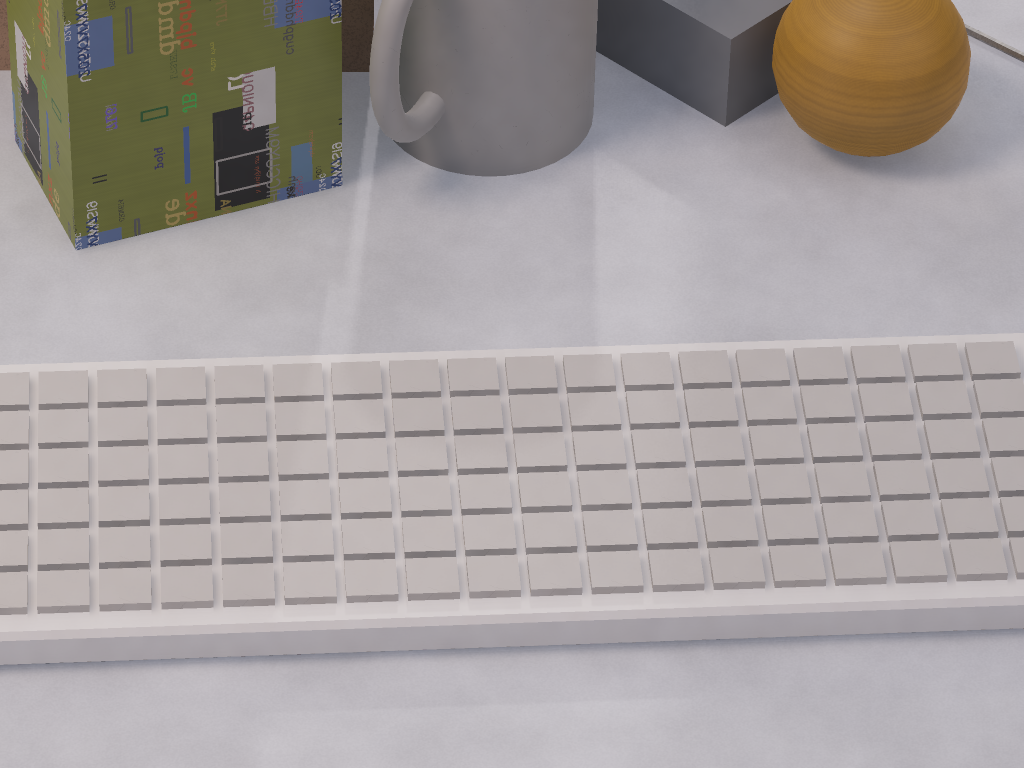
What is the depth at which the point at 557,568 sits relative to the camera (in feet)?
4.72

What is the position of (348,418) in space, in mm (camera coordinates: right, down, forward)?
(-53, 11, 1492)

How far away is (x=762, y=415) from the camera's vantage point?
149.7 cm

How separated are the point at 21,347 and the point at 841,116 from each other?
0.961 ft

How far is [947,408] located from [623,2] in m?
0.23

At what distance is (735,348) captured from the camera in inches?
60.12

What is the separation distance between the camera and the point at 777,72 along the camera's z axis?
5.289ft

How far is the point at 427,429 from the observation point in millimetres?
1489

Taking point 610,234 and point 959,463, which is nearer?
point 959,463

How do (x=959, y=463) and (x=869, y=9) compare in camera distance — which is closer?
(x=959, y=463)

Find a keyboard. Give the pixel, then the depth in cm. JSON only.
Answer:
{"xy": [510, 497], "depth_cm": 146.5}

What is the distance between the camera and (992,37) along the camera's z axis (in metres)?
1.68

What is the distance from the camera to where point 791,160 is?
1.63 m

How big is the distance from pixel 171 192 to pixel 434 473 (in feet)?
0.55

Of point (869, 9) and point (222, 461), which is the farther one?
point (869, 9)

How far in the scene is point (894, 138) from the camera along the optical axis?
1602mm

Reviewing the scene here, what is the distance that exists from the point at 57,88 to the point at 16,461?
14.4cm

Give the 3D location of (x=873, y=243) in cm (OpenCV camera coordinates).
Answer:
(12.4, -4.8, 159.3)
